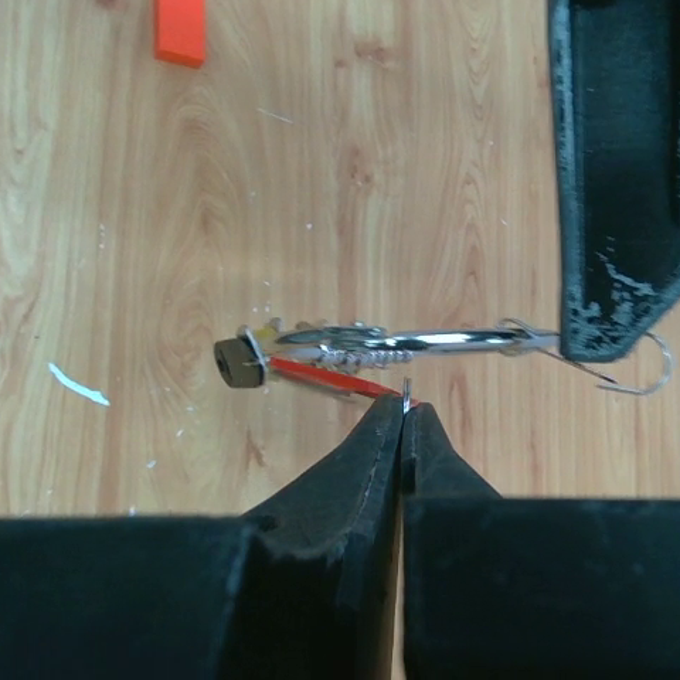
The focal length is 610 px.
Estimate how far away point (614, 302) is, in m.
0.12
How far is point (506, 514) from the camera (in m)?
0.03
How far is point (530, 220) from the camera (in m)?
0.51
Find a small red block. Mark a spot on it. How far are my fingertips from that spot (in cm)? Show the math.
Where the fingertips would meet: at (404, 410), depth ≈ 14.9 cm
Small red block: at (177, 53), depth ≈ 33.4 cm
Forward = object depth - fingertip depth = 33.4 - 14.9 = 18.5 cm
Right of the fingertips ≈ -13.3 cm
Down from the fingertips ≈ -17.5 cm
Straight-line distance = √(forward² + right² + down²) = √(18.5² + (-13.3)² + (-17.5)²) = 28.7 cm
